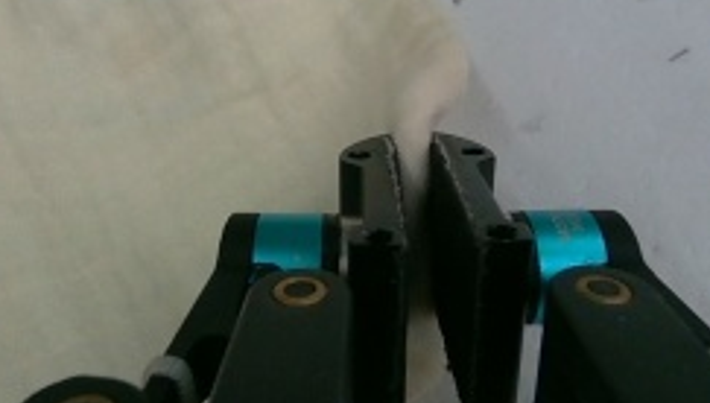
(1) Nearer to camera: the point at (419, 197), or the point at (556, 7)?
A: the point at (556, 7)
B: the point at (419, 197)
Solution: B
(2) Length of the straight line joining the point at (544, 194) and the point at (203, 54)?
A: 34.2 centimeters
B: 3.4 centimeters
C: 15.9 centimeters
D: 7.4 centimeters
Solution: D
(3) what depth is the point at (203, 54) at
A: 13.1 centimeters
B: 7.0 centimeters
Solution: A
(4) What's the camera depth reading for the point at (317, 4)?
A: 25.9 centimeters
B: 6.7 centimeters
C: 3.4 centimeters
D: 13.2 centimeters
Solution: D
